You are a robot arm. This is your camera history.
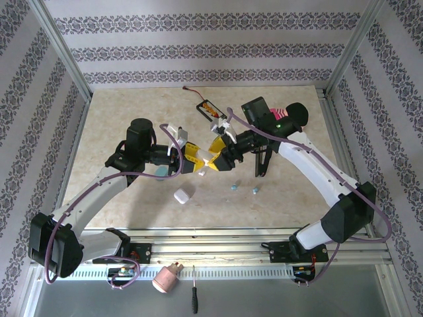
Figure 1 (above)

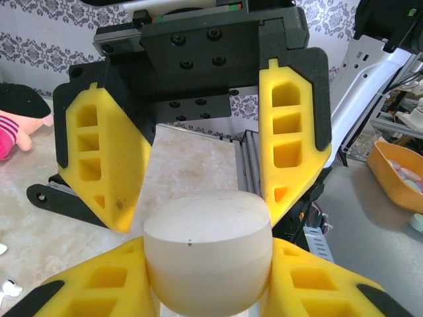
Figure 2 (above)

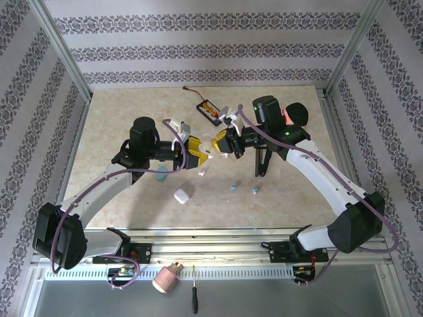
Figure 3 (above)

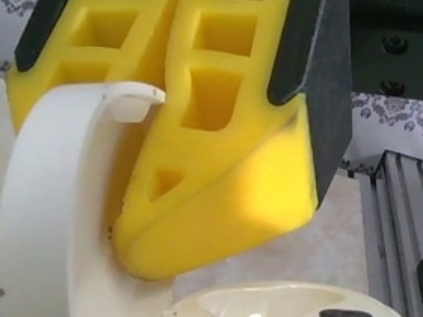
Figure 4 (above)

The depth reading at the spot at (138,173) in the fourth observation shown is 10 centimetres.
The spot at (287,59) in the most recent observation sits 9 centimetres from the camera.
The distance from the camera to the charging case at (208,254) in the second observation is 6 centimetres.
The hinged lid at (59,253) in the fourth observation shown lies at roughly 7 centimetres from the camera.
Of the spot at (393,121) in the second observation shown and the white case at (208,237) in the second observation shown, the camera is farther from the spot at (393,121) in the second observation shown.
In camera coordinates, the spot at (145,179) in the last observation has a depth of 10 centimetres.
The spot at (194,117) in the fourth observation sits 10 centimetres from the camera.
